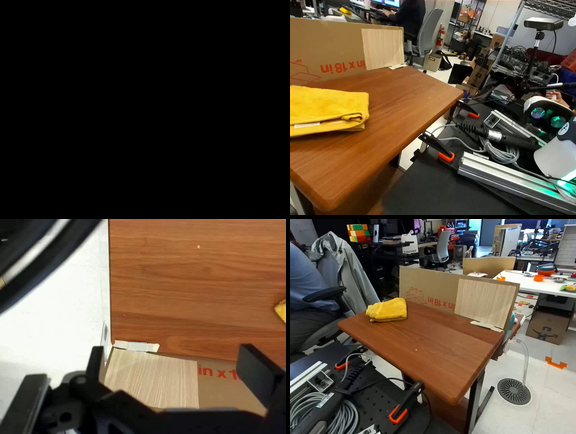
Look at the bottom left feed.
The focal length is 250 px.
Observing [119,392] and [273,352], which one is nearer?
[119,392]

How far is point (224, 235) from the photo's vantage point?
1.668ft

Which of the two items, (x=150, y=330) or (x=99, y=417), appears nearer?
(x=99, y=417)

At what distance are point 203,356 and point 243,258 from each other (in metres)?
0.254

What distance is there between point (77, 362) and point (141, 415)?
171.8cm

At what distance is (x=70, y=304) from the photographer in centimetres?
150.2

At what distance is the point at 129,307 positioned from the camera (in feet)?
2.009

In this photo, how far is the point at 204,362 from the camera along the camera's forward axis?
2.085ft

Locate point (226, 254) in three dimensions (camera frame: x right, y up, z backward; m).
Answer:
(0.174, 0.149, -0.524)

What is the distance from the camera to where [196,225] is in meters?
0.506

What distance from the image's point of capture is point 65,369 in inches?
70.02

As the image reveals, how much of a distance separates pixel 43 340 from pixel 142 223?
138.3cm

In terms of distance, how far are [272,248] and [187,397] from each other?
13.98 inches

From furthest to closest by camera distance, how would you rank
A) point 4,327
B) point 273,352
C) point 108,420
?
point 4,327 > point 273,352 > point 108,420

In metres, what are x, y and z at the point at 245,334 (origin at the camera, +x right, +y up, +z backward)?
(0.242, -0.019, -0.598)

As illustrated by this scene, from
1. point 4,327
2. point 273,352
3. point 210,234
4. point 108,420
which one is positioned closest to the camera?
point 108,420

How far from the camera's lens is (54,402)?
107 millimetres

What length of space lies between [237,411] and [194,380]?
20.05 inches

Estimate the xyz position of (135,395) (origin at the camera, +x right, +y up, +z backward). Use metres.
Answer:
(-0.018, -0.156, -0.557)

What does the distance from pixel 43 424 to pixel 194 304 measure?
1.694 feet

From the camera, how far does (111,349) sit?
2.181ft

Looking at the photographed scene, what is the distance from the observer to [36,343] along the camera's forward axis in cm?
170.2

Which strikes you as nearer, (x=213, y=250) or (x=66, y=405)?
(x=66, y=405)
